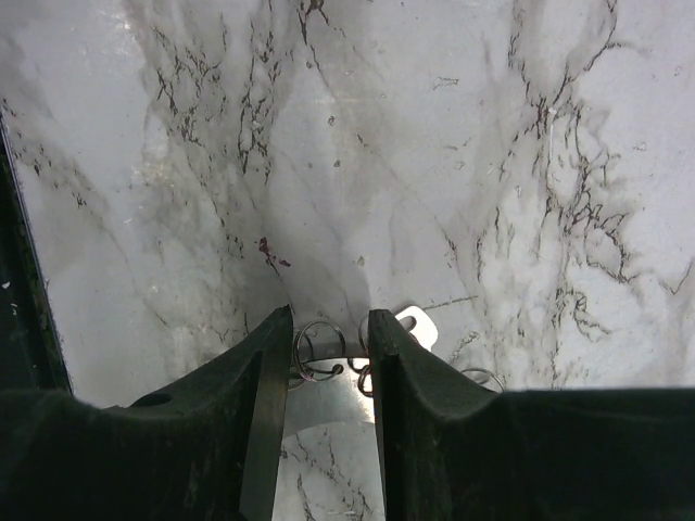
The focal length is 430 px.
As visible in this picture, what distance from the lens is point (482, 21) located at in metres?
0.149

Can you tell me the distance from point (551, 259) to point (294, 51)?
0.126m

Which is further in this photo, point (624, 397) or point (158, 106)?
point (158, 106)

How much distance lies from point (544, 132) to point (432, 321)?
8.4cm

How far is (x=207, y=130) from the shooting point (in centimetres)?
14.1

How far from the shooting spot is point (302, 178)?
0.149 m

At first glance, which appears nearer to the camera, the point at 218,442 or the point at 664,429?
the point at 664,429

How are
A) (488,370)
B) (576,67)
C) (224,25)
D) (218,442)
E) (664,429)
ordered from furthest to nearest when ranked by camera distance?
(488,370), (576,67), (224,25), (218,442), (664,429)

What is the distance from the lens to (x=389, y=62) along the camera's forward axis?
0.480 ft

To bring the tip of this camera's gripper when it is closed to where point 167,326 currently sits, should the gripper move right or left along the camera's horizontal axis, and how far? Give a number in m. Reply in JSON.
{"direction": "left", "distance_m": 0.058}

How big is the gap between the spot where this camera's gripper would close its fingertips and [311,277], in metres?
0.017

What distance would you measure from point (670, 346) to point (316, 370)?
0.538 ft

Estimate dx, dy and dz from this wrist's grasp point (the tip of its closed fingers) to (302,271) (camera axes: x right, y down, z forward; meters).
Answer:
(-0.010, -0.015, 0.007)

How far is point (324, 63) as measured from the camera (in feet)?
0.468

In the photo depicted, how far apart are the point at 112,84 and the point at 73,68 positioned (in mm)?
12

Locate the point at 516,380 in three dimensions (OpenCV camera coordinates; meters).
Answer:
(0.072, 0.051, 0.183)

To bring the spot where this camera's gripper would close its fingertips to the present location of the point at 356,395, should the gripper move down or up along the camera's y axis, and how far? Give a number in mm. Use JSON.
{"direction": "down", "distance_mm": 35}

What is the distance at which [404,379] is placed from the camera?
84 millimetres

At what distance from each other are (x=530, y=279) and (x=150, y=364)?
0.493ft

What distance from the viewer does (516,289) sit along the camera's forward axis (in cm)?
17.4

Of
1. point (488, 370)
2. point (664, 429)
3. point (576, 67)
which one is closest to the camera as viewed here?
point (664, 429)

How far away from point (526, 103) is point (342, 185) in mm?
75

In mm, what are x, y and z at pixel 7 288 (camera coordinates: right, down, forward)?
(-114, 9, 140)

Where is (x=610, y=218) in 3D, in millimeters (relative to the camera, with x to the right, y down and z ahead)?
(108, -18, 175)

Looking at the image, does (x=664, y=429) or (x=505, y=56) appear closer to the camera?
(x=664, y=429)

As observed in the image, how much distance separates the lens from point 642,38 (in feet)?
0.528

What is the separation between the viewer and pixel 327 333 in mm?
163
